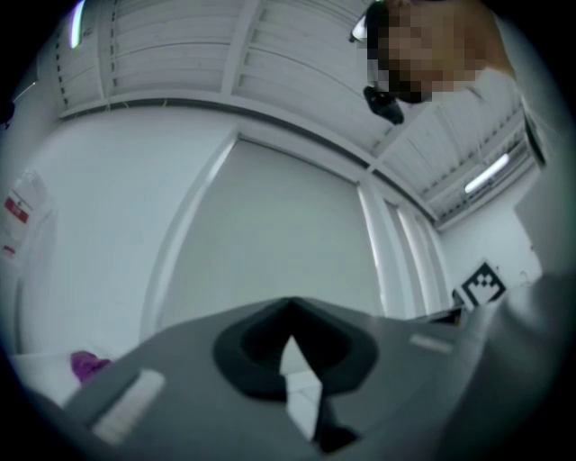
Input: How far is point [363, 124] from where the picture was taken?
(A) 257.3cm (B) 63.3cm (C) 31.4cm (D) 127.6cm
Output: D
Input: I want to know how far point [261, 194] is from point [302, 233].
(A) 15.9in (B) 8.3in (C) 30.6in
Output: A
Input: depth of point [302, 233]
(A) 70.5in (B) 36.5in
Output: B
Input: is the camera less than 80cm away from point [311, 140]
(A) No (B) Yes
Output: A
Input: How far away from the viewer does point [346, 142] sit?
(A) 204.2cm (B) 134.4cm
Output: B
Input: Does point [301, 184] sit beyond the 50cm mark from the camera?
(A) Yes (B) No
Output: A
